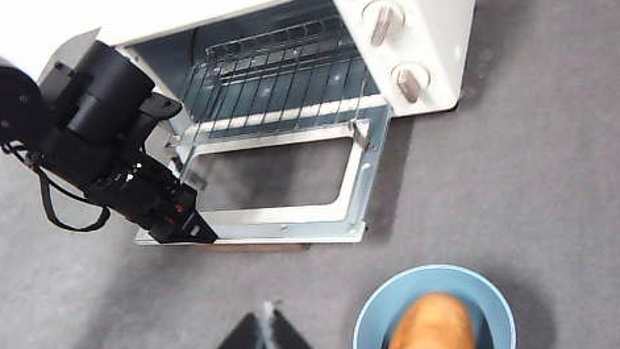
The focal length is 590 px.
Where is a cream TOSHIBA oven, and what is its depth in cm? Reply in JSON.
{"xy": [300, 23], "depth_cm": 73.3}
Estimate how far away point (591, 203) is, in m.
0.498
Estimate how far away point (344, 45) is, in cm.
69.4
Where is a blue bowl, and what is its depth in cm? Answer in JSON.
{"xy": [492, 324], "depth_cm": 45.2}
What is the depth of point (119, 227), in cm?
79.3
